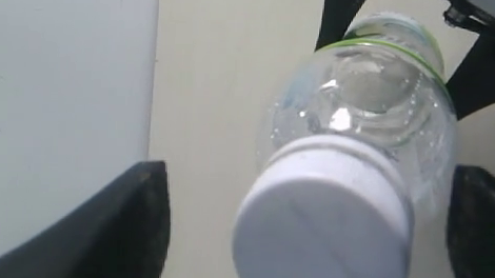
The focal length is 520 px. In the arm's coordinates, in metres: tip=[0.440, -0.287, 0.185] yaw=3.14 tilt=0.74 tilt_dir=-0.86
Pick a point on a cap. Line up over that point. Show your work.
Cap: at (321, 251)
Spot straight below the gripper: (315, 202)
Error right in the image ≈ 0.010 m
Error up in the image ≈ -0.008 m
Image right, in the arm's axes = (cos(yaw), sin(yaw)) = (cos(3.14), sin(3.14)) = (-1.000, 0.002)
Image up, in the arm's axes = (-sin(yaw), cos(yaw)) = (-0.002, -1.000)
Move = error right × image right + error up × image up = 0.010 × (-1.000, 0.002) + (-0.008) × (-0.002, -1.000) = (-0.010, 0.008) m
Target = tip + move = (0.440, -0.287) + (-0.010, 0.008) = (0.430, -0.279) m
Length of the move = √((-0.010)² + 0.008²) = 0.013 m
Lined up already (within 0.02 m)? 0.013 < 0.02, so yes
